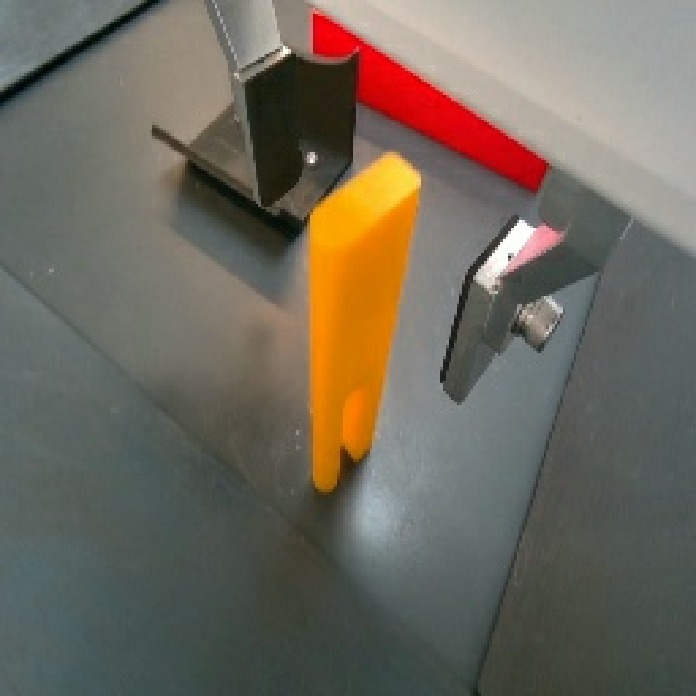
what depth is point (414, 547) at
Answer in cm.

Approximately 23.5 cm

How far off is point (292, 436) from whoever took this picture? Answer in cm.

Approximately 26.0 cm

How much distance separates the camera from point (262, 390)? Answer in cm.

Approximately 27.2 cm

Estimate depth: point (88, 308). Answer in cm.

Approximately 29.3 cm

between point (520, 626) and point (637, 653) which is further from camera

Point (520, 626)

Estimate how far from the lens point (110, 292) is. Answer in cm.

Approximately 29.9 cm

